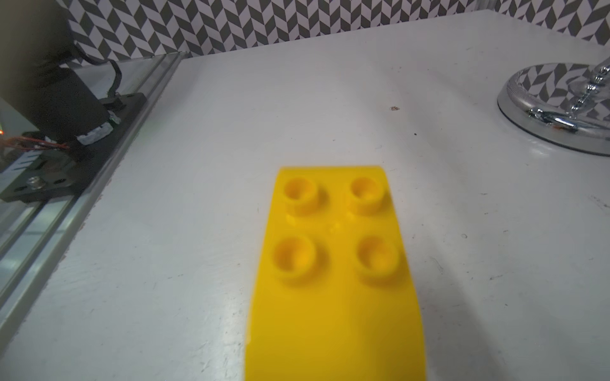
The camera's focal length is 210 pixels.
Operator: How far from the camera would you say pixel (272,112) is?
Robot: Approximately 266 mm.
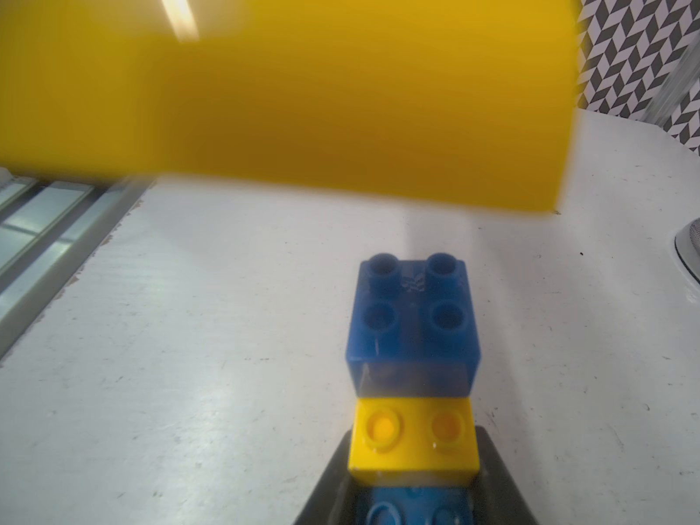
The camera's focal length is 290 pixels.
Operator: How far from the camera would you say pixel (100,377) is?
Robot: Approximately 129 mm.
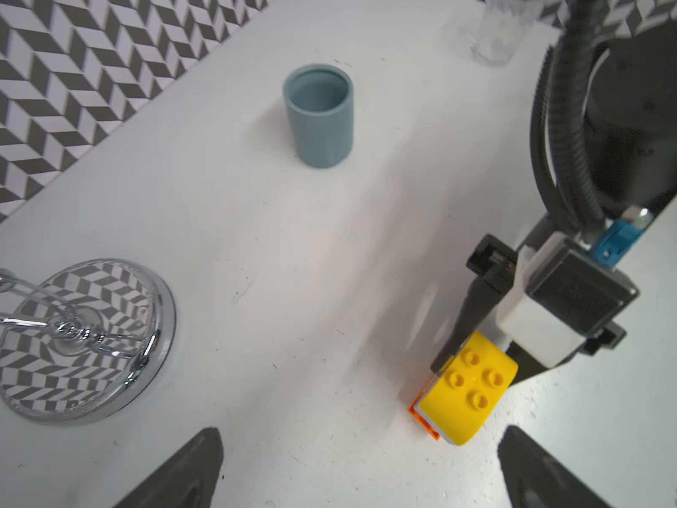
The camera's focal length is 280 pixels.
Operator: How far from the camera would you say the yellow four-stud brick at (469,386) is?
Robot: Approximately 174 mm.
